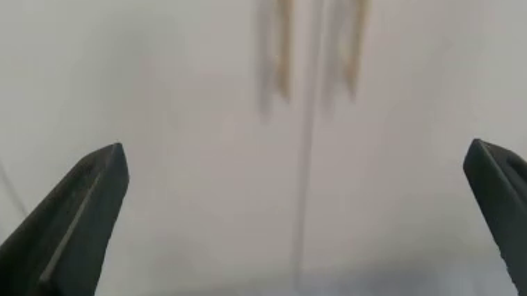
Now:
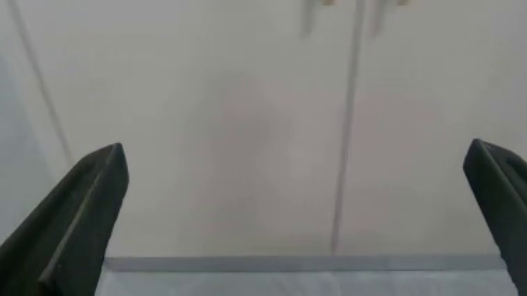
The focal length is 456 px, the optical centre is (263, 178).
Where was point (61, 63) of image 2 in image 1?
[22, 160]
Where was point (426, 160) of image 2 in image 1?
[372, 202]
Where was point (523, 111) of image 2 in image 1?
[454, 158]
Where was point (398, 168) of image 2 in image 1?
[348, 211]
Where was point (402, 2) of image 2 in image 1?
[349, 86]
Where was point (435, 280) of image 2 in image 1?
[382, 287]
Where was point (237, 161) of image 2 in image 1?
[201, 222]
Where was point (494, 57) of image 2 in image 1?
[429, 120]
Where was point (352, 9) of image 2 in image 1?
[305, 94]
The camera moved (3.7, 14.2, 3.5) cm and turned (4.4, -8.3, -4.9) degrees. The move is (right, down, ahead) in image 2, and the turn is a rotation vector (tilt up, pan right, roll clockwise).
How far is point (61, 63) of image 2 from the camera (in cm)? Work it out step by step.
Match in image 1: (22, 160)
Lens distortion: small
With the camera's turn undone = (22, 160) rotated by (-4.4, 8.3, 4.9) degrees = (102, 179)
Parallax in y = 179 − 63 = 116 px
Pixels from centre = 179 − 178 = 1 px
Depth = (focal length × move down − pixels from centre × move ahead) ÷ parallax = (456 × 14.2 − 1 × 3.5) ÷ 116 = (6475.2 − 3.5) ÷ 116 = 6471.7 ÷ 116 = 55.8 cm
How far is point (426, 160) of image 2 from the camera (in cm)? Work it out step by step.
Match in image 1: (372, 202)
Lens distortion: small
With the camera's turn undone = (372, 202) rotated by (-4.4, 8.3, 4.9) degrees = (442, 252)
Parallax in y = 252 − 160 = 92 px
Pixels from centre = 252 − 178 = 74 px
Depth = (focal length × move down − pixels from centre × move ahead) ÷ parallax = (456 × 14.2 − 74 × 3.5) ÷ 92 = (6475.2 − 259) ÷ 92 = 6216.2 ÷ 92 = 67.6 cm
